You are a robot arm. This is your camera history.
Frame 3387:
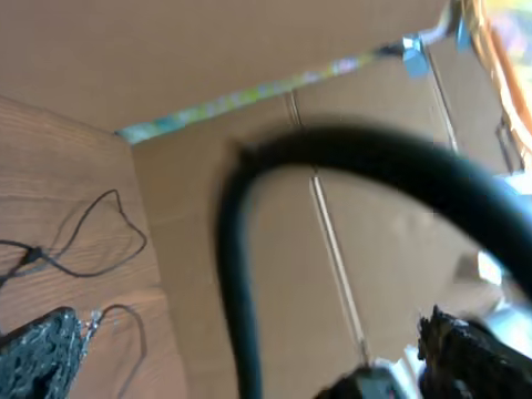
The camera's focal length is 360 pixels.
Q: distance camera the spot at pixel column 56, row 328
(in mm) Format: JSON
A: {"result_mm": 83}
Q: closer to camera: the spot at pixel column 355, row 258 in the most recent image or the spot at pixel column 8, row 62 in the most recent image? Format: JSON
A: {"result": "spot at pixel column 8, row 62 in the most recent image"}
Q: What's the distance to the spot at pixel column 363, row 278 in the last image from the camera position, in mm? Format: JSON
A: {"result_mm": 807}
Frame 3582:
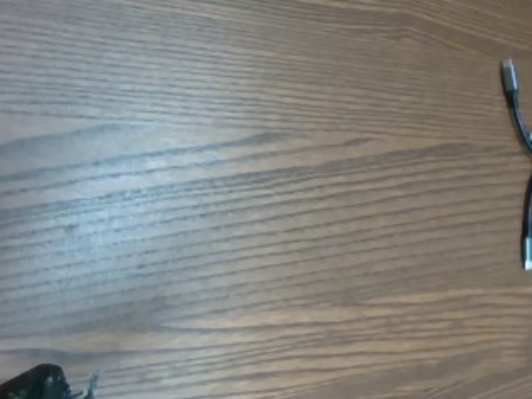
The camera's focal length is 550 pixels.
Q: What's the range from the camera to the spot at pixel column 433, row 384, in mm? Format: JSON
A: {"result_mm": 410}
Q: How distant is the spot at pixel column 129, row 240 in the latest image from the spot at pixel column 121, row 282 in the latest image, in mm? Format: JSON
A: {"result_mm": 25}
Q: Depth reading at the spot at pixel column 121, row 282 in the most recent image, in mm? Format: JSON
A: {"result_mm": 333}
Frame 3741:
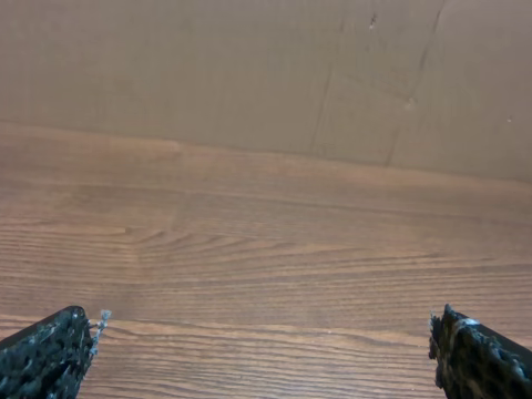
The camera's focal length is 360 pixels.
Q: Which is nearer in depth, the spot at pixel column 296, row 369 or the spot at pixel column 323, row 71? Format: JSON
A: {"result": "spot at pixel column 296, row 369"}
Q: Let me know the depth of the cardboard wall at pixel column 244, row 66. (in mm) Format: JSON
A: {"result_mm": 561}
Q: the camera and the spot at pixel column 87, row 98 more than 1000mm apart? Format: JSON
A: {"result": false}
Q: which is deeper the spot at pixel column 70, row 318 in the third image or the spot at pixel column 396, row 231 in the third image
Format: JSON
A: {"result": "spot at pixel column 396, row 231 in the third image"}
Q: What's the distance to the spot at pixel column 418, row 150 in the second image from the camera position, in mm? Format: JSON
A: {"result_mm": 422}
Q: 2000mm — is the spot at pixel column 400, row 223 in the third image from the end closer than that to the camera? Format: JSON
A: {"result": true}
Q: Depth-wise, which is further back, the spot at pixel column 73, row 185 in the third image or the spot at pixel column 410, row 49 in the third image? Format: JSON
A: {"result": "spot at pixel column 410, row 49 in the third image"}
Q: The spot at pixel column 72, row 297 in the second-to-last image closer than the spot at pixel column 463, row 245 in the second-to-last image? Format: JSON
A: {"result": true}
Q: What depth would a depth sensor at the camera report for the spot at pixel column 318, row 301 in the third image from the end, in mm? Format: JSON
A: {"result_mm": 825}
